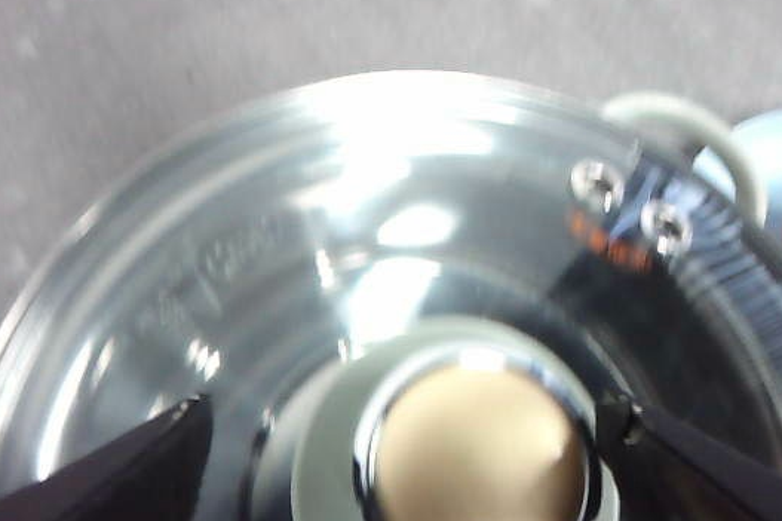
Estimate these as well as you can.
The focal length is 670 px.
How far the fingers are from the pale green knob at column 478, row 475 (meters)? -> 0.019
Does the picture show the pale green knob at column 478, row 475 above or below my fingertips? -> below
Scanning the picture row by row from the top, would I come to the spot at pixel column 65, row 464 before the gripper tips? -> no
